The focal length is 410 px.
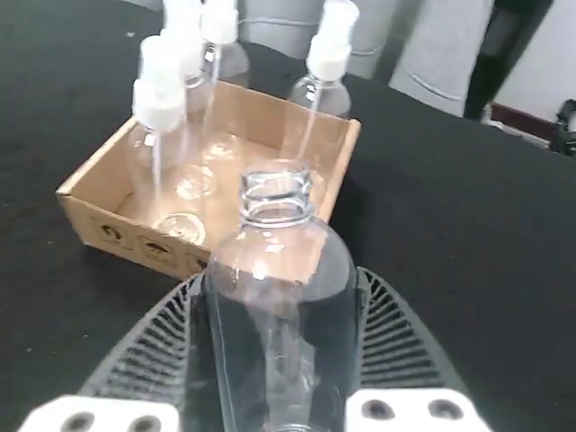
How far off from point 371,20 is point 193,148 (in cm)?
42.5

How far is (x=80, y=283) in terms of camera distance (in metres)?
0.26

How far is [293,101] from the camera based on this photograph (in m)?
0.27

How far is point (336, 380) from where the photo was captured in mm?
118

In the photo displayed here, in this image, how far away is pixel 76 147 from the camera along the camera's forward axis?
326 mm

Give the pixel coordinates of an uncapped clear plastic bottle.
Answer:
[274, 256]

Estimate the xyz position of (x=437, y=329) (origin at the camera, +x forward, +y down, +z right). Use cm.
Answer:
(26.1, 7.5, 9.8)

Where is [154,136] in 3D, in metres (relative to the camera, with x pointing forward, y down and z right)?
(0.210, -0.039, -0.066)

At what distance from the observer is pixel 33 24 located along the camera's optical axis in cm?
42.4

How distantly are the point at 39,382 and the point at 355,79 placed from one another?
362 mm

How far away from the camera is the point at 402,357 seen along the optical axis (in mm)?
92

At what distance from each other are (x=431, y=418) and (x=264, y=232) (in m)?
0.06

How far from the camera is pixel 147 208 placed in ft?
0.93

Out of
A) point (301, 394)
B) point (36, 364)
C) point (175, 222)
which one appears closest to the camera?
point (301, 394)

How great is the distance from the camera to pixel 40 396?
0.713 ft

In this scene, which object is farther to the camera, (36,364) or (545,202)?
(545,202)

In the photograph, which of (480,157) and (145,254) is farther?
(480,157)

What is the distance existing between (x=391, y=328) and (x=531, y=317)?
0.735ft
